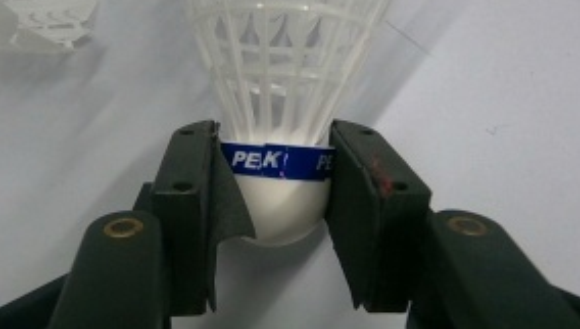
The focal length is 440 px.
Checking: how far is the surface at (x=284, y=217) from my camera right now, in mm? 83 mm
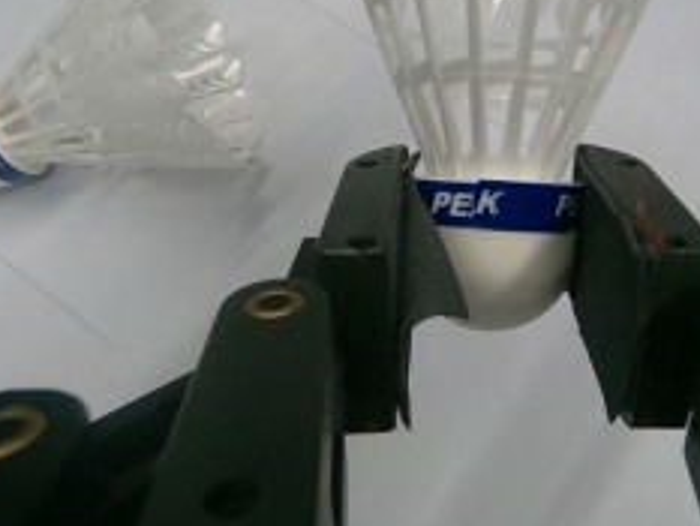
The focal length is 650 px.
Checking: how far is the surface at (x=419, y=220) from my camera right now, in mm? 86 mm
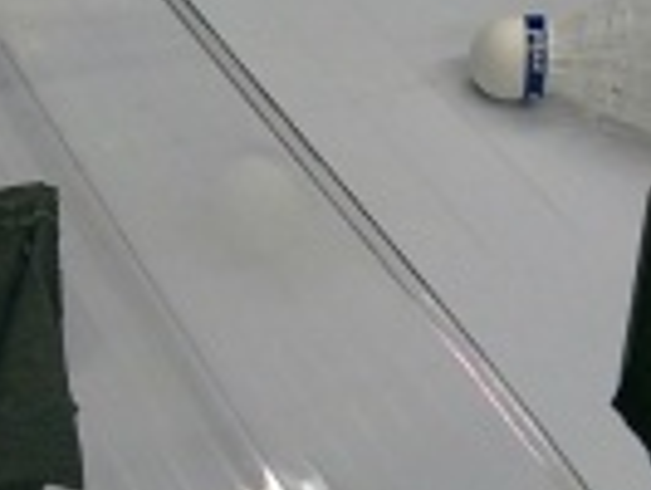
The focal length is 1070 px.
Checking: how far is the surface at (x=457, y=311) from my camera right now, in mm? 280 mm
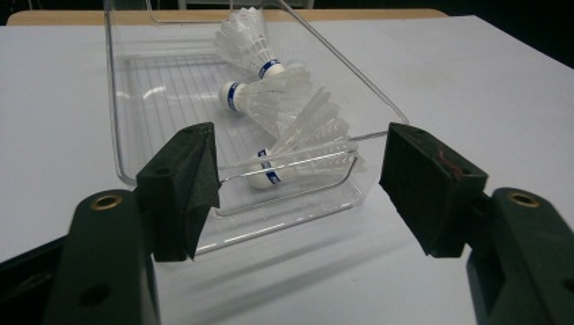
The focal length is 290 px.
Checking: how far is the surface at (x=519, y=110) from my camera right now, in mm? 374 mm
